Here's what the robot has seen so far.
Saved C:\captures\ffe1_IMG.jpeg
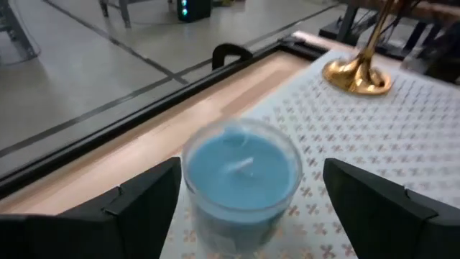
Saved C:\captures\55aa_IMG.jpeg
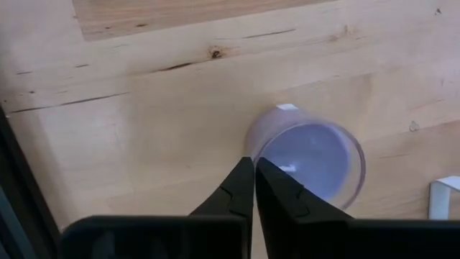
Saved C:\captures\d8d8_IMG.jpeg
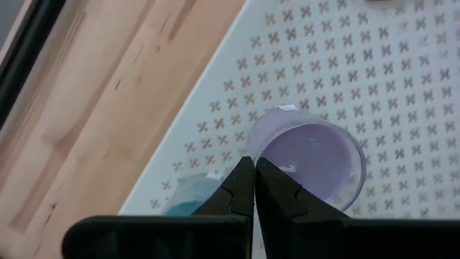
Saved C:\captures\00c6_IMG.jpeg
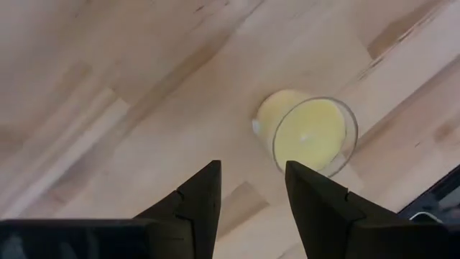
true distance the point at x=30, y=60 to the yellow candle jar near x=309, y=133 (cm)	16.4
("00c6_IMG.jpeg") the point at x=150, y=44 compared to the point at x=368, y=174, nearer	point at x=150, y=44
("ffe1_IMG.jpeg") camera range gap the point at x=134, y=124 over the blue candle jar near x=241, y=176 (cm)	29.3
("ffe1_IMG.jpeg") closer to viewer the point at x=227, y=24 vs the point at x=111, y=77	point at x=111, y=77
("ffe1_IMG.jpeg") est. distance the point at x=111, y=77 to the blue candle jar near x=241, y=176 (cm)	239.0
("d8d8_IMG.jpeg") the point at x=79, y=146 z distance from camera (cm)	31.5
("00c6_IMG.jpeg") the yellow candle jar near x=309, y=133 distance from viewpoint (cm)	13.3
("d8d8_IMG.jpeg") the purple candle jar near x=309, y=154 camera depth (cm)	12.1
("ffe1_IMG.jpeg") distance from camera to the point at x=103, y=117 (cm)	171.3
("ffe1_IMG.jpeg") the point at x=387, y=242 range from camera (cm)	6.9
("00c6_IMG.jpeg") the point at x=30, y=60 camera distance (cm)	13.1
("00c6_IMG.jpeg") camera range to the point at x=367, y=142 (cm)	19.0
